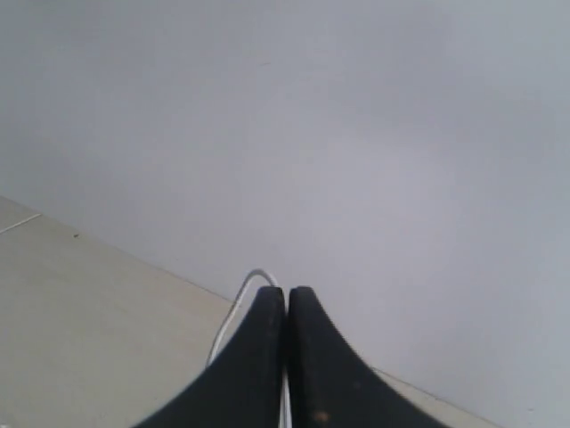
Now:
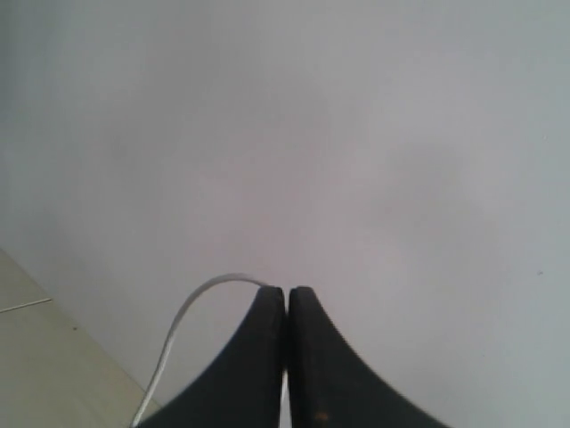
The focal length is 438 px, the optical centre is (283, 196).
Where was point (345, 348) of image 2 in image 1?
on the gripper
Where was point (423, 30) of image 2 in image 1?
out of view
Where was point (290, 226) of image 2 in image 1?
out of view
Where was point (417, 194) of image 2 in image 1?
out of view
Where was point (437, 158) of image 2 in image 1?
out of view
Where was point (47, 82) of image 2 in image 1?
out of view
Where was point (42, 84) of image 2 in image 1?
out of view
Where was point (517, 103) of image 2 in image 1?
out of view
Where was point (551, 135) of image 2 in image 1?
out of view
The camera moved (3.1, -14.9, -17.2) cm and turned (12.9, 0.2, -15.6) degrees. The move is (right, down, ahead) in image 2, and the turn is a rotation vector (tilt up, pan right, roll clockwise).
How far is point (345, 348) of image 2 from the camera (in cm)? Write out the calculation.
Match in image 1: it moves with the camera, so can't triangulate
Depth by eye ≈ 8.7 cm
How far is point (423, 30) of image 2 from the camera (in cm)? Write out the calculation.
Match in image 1: out of view, so can't triangulate
Depth by eye ≈ 47.2 cm
